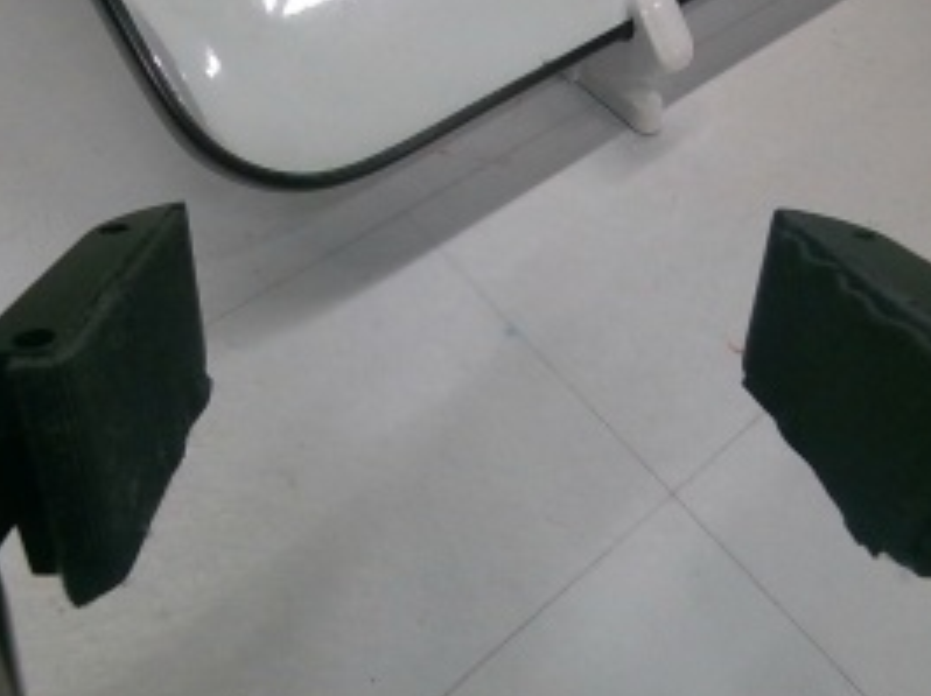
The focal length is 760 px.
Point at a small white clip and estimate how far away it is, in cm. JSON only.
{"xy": [624, 75], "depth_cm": 20.4}
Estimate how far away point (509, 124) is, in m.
0.213
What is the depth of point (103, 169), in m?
0.195
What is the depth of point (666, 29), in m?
0.188
